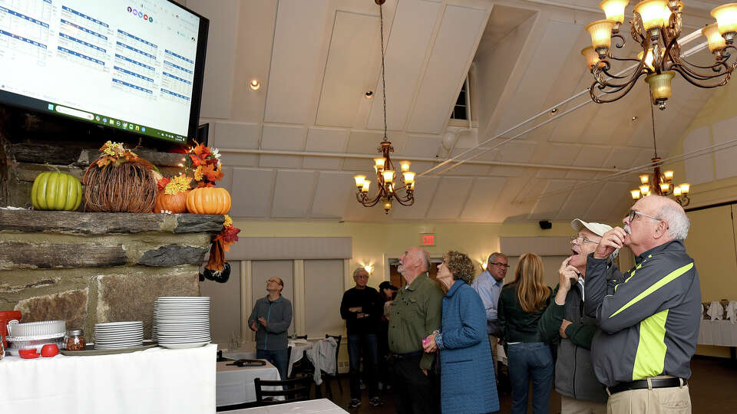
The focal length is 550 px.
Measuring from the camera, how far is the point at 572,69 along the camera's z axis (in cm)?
861

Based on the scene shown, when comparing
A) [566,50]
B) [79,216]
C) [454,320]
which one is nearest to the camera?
[79,216]

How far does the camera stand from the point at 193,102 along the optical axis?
2680 mm

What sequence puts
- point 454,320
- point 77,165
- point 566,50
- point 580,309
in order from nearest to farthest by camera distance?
point 77,165, point 580,309, point 454,320, point 566,50

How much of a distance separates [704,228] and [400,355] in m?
8.62

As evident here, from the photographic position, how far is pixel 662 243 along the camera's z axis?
2314 millimetres

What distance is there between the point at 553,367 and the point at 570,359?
121 centimetres

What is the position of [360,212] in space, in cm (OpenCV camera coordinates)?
(-14, 10, 981)

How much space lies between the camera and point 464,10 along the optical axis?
24.7 ft

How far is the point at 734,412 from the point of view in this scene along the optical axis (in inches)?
217

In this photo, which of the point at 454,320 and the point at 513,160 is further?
the point at 513,160

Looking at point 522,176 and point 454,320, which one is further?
point 522,176

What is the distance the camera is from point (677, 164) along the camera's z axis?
34.7ft

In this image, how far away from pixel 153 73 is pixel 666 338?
8.06ft

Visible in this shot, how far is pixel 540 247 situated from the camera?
1117 cm

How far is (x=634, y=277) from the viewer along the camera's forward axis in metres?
2.24

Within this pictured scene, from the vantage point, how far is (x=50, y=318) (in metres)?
1.92

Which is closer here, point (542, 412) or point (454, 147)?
point (542, 412)

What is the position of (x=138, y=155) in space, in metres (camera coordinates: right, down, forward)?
(-1.06, -0.24, 2.52)

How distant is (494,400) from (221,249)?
2.18 metres

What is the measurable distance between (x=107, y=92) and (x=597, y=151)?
376 inches

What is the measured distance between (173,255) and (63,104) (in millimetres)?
693

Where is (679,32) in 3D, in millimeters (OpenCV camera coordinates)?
(2118, -1191, 3727)
